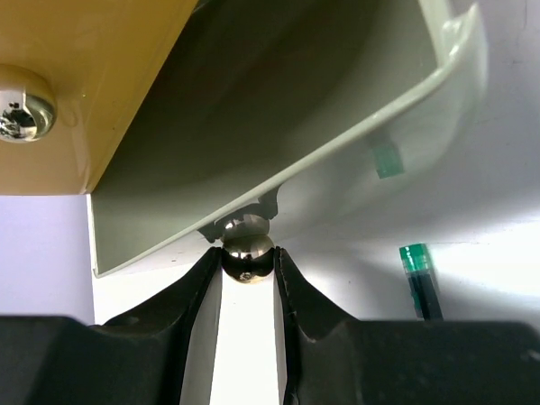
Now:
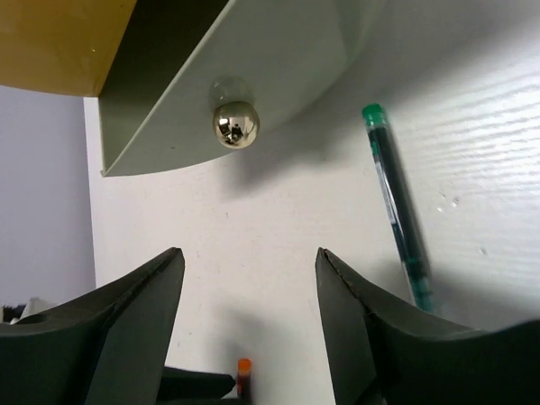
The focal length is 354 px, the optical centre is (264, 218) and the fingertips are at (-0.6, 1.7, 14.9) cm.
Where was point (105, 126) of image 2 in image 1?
[97, 228]
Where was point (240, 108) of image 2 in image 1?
[254, 241]
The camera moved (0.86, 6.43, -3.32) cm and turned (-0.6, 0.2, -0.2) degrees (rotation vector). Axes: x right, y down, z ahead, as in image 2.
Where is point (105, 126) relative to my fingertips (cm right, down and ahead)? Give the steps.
Match in image 1: (97, 228)
Lens distortion: small
With the camera's turn undone = (97, 228) rotated by (0.6, -0.2, 0.2) degrees = (95, 224)
Disparity in y = 224 - 126 = 98 px
Pixels from centre = 224 - 218 = 6 px
Depth = (focal length * move down - pixels from centre * move ahead) / disparity = (354 * 6.43 - 6 * (-3.32)) / 98 = (2276.22 - (-19.92)) / 98 = 2296.14 / 98 = 23.4 cm
Right of the camera = (x - centre x) * depth / focal length = (105 - 264) * 23.4 / 354 = -10.5 cm
Down from the camera = (y - centre y) * depth / focal length = (126 - 218) * 23.4 / 354 = -6.1 cm
From the fingertips = (right, down, depth) - fingertips = (-10.5, -6.1, 23.4) - (-0.6, 1.7, 14.9) = (-9.9, -7.8, 8.5) cm
Between the fingers? no
